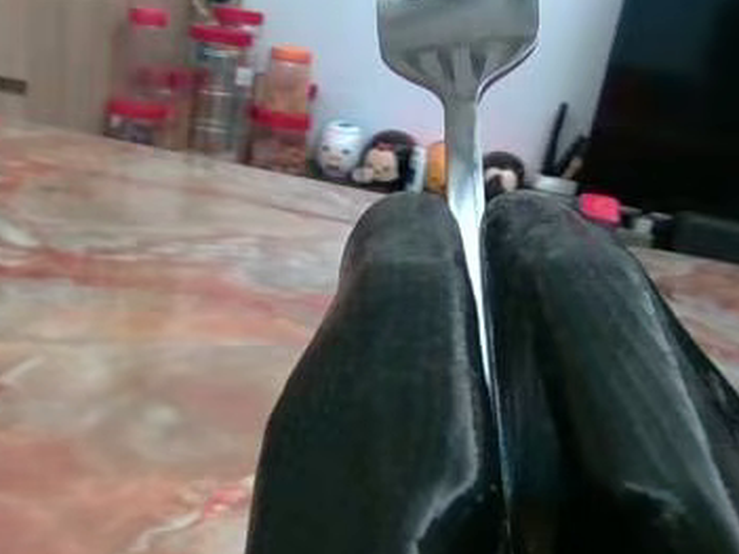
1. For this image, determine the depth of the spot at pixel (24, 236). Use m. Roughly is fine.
0.56
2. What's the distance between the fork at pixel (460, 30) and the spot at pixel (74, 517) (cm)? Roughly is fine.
25
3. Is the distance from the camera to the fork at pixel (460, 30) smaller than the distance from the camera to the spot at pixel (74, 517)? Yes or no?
Yes.
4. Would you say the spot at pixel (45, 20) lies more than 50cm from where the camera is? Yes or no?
Yes.
